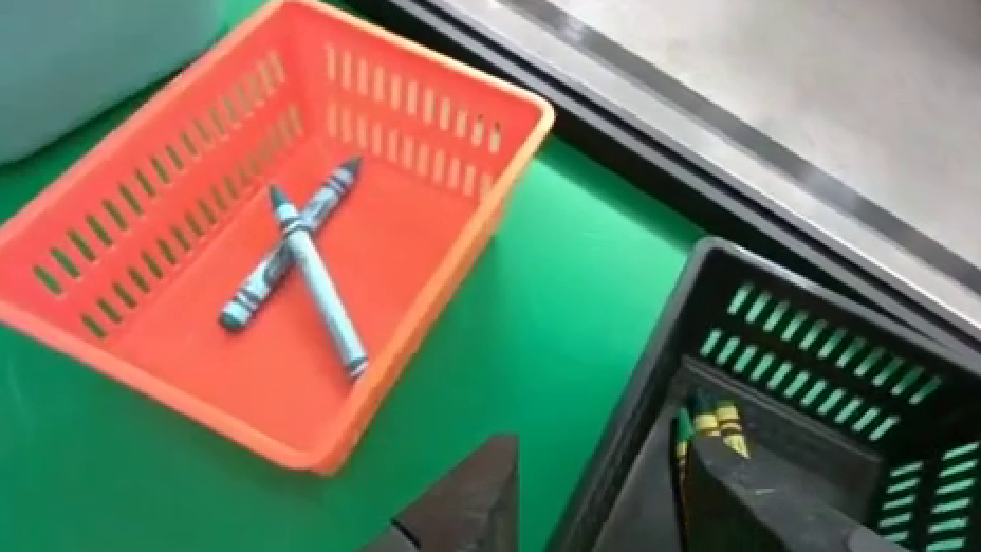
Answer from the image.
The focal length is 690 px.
- To get rid of the blue crayon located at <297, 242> with a single half-width crop, which side should I cut away, left or right?
- left
- If every pixel's y were replaced by height minus y, which side would the blue crayon land on, right or left?
- left
- If you read the photo like a line of Hebrew text, does the orange basket located at <110, 269> come before or after the middle?
- after
